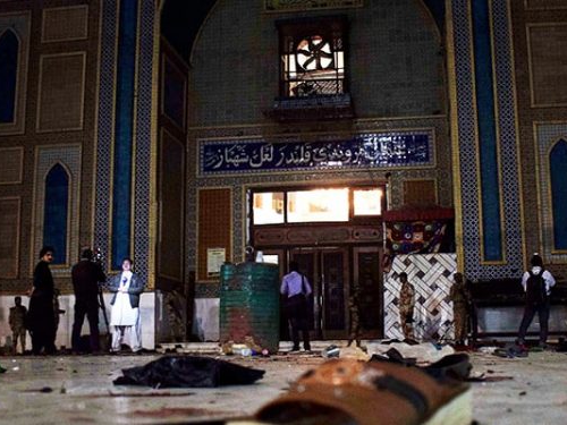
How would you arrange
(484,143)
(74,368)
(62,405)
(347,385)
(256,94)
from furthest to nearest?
(256,94), (484,143), (74,368), (62,405), (347,385)

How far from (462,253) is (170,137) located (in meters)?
5.30

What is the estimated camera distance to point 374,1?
1457 centimetres

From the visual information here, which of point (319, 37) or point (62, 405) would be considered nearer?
point (62, 405)

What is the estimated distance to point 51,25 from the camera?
45.8ft

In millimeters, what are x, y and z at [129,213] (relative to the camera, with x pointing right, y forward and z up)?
(-2471, 12923, -18)

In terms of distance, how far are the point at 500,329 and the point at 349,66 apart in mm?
5526

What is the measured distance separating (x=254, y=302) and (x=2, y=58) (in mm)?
7632

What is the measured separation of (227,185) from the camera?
1434 centimetres

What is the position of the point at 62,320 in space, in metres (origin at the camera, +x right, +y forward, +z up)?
(-3.49, 12.76, -1.71)

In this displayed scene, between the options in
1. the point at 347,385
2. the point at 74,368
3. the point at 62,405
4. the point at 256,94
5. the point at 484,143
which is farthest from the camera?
the point at 256,94

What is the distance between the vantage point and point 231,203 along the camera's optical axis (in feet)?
46.7

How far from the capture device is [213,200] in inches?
563

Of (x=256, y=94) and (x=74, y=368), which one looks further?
(x=256, y=94)

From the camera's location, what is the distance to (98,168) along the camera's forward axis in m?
13.2

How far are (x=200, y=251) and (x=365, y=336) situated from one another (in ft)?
10.7

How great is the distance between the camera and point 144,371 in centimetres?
387

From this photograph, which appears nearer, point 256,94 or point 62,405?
point 62,405

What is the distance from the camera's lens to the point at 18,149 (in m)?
13.7

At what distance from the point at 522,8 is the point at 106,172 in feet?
23.6

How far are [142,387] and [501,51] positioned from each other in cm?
1022

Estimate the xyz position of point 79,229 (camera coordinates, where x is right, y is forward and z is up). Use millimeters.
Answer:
(-3293, 13023, -275)

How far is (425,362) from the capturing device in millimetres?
5087
